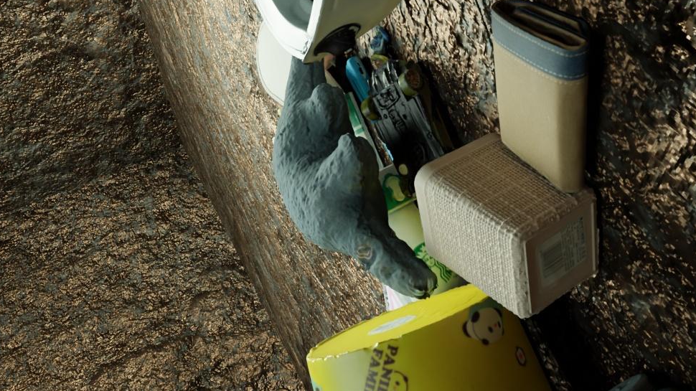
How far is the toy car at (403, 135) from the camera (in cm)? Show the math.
Edge pixels: (390, 59), (411, 195)
Actual size ≈ 13.2 cm
Size in pixels = sqrt((411 - 390)^2 + (195 - 59)^2) = 138 px
Focal length ≈ 660 px
Depth = focal length * actual size / size in pixels = 660 * 13.2 / 138 = 63.1 cm
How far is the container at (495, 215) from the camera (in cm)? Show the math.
Edge pixels: (427, 163), (590, 277)
Actual size ≈ 15.0 cm
Size in pixels = sqrt((590 - 427)^2 + (277 - 163)^2) = 199 px
Depth = focal length * actual size / size in pixels = 660 * 15.0 / 199 = 49.7 cm
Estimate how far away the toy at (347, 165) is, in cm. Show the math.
Edge pixels: (293, 58), (411, 297)
Actual size ≈ 26.3 cm
Size in pixels = sqrt((411 - 293)^2 + (297 - 58)^2) = 267 px
Depth = focal length * actual size / size in pixels = 660 * 26.3 / 267 = 65.0 cm
